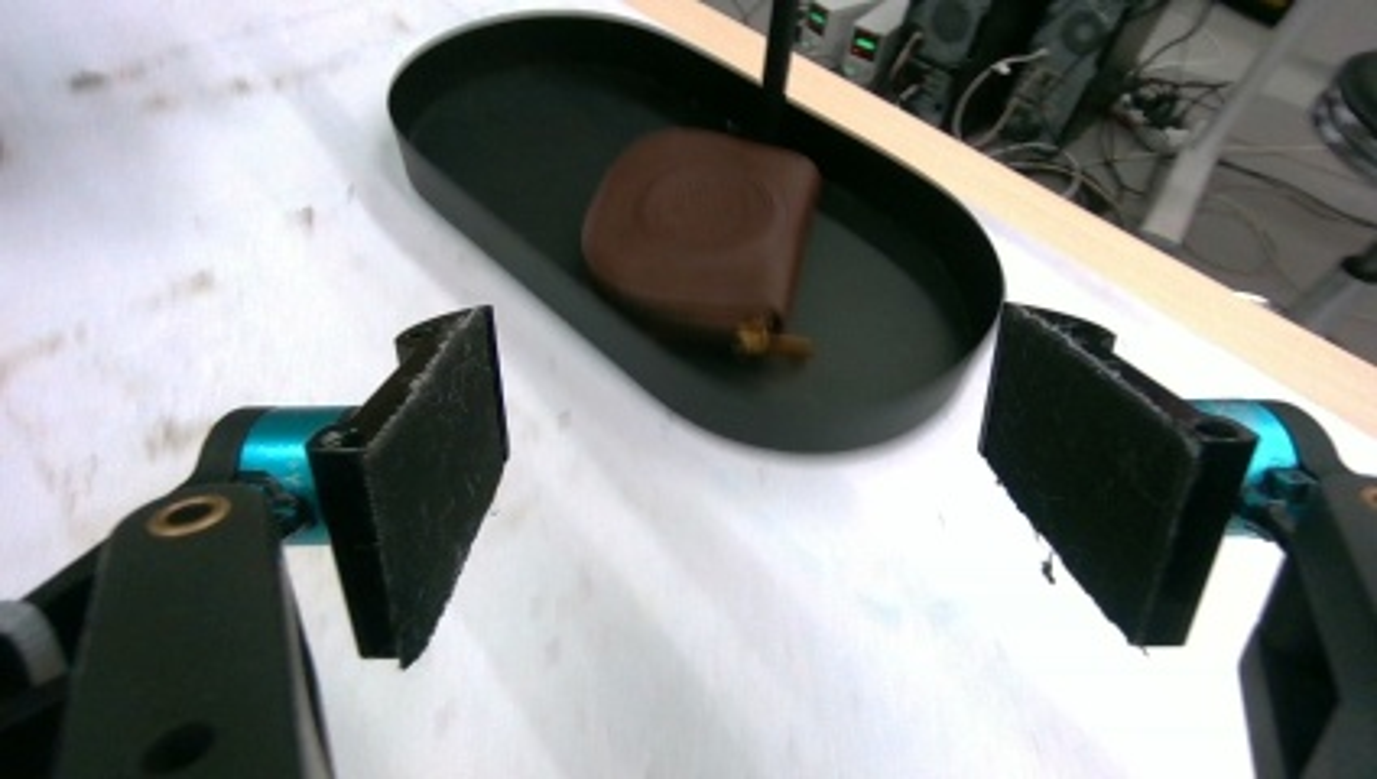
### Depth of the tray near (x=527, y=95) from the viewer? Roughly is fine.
About 0.37 m from the camera.

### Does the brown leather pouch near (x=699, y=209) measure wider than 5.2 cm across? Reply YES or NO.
YES

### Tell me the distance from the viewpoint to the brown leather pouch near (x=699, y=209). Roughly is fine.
Looks like 0.28 m.

